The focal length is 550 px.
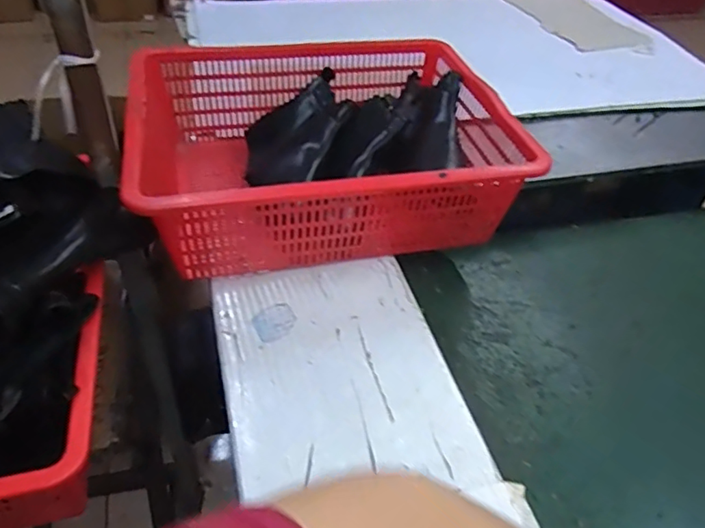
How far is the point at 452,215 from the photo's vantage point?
667 millimetres

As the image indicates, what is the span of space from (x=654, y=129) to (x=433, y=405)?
786mm

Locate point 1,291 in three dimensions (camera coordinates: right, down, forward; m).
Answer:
(-0.281, 0.022, 0.438)

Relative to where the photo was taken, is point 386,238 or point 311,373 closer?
point 311,373

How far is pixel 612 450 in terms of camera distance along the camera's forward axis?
579 mm

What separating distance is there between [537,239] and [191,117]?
1.854 ft

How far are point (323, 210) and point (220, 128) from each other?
0.35m

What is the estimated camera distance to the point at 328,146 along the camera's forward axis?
30.15 inches

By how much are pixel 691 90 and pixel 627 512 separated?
37.26 inches

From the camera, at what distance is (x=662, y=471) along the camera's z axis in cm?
56.6

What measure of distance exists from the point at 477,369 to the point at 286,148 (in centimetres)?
40.5

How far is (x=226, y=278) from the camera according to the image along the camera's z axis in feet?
2.20

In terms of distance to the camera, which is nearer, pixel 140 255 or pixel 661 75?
pixel 140 255

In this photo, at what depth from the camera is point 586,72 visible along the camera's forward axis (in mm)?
1158

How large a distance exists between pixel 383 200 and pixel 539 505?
34.8 centimetres

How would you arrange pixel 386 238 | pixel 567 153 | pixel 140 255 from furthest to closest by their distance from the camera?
1. pixel 567 153
2. pixel 140 255
3. pixel 386 238

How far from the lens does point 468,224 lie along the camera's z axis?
687mm

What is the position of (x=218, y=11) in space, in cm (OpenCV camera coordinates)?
(-30.4, -57.4, 124.3)

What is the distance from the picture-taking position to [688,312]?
741 mm

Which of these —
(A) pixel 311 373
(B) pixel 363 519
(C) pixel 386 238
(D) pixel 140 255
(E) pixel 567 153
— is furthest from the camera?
(E) pixel 567 153

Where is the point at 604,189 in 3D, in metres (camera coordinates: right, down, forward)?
(0.615, -0.183, 1.332)

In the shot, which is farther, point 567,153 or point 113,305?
point 567,153

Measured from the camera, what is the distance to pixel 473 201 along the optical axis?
2.162 ft
